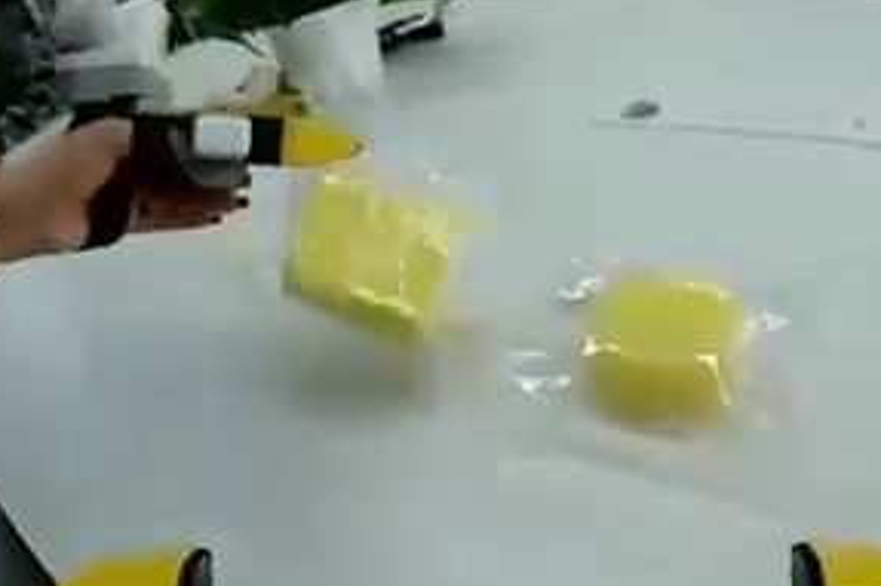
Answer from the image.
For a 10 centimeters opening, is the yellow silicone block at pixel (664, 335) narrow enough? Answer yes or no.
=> Yes
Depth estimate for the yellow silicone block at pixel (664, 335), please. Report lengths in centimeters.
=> Around 31.0 centimeters
